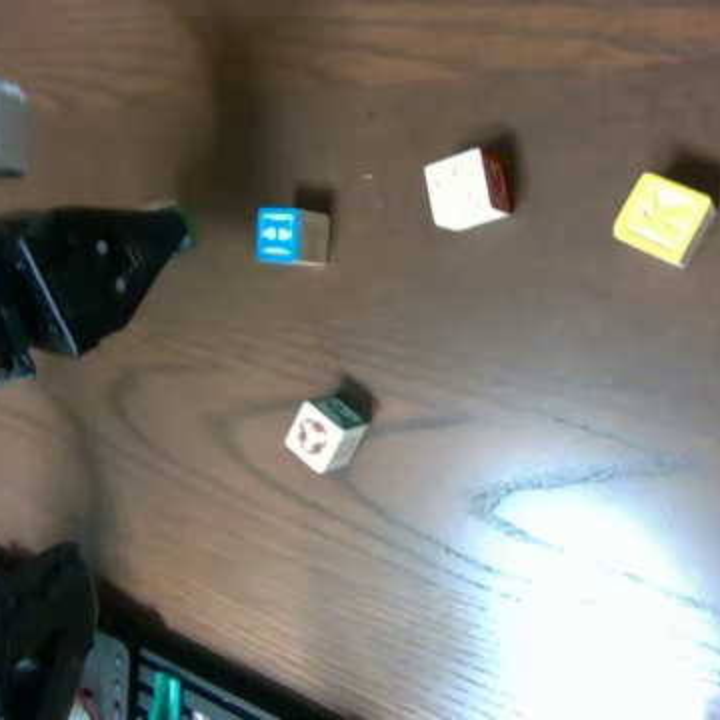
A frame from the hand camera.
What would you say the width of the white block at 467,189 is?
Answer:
0.041 m.
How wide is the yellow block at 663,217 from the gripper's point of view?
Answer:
0.034 m.
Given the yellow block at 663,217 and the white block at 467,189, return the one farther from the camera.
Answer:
The white block.
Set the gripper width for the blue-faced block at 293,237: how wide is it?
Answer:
0.044 m.
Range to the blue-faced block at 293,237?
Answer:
0.361 m.
